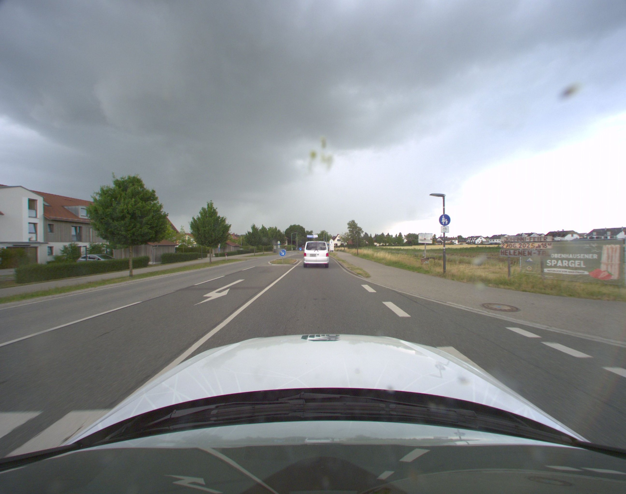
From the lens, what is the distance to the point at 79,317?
17.8ft

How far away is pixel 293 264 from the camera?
63.1 feet

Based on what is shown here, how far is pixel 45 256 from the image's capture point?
29773 millimetres

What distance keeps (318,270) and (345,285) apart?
687cm

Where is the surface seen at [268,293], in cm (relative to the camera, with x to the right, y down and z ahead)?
(-157, 153, 760)

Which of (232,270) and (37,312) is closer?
(37,312)

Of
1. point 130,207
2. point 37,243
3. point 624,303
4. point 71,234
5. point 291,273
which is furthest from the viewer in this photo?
point 71,234

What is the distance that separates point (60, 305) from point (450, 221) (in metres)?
15.2

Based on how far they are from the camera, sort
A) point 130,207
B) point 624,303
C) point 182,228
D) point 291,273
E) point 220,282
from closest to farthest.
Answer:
1. point 624,303
2. point 220,282
3. point 291,273
4. point 130,207
5. point 182,228

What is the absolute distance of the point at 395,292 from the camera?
7.78 meters

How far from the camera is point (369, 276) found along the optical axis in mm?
11860

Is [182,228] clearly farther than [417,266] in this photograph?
Yes

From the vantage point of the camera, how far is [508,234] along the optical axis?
9.01 metres

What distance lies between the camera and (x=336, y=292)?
26.0ft

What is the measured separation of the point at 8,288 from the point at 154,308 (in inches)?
615

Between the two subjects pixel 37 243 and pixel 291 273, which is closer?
pixel 291 273

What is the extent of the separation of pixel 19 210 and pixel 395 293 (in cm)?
4259

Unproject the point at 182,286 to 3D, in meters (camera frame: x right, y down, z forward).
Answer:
(-5.60, 1.66, 9.74)

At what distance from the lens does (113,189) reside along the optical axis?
15.3m

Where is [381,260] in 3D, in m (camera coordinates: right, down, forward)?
(6.34, 1.48, 23.10)

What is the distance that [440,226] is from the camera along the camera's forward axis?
1171 centimetres

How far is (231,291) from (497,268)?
17.7 metres

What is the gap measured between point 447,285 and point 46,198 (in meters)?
50.8
